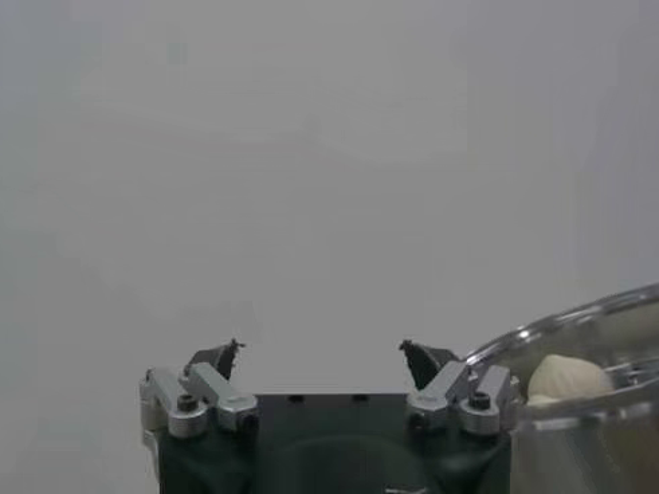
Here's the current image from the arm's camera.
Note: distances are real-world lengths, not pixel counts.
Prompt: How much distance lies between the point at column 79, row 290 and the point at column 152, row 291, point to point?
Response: Best guess: 11.6 centimeters.

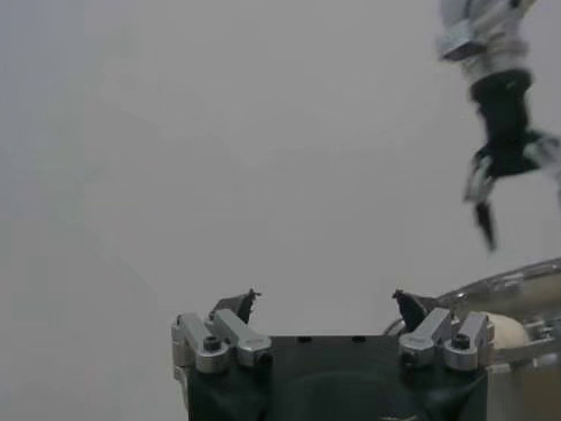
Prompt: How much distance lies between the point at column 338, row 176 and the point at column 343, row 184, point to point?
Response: Best guess: 1.8 centimeters.

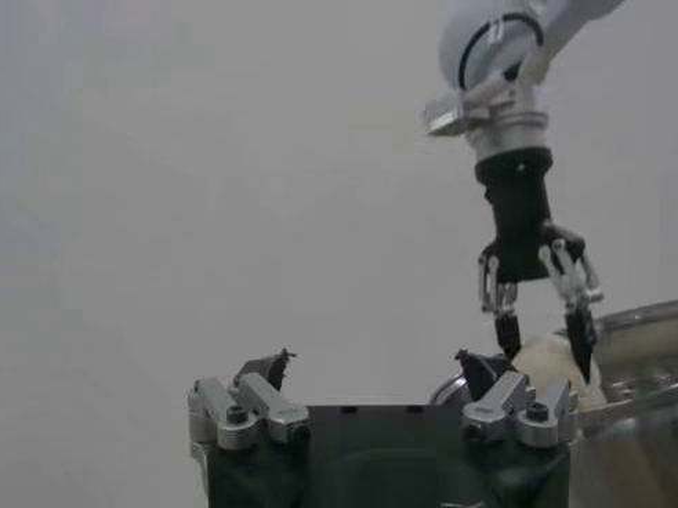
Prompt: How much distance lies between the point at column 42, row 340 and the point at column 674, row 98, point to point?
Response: Best guess: 120.3 centimeters.

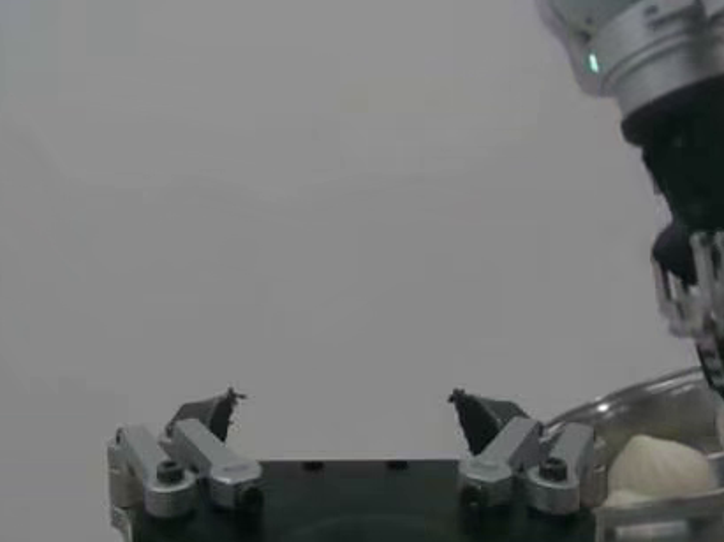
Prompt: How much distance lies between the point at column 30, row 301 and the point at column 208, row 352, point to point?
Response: Best guess: 22.8 centimeters.

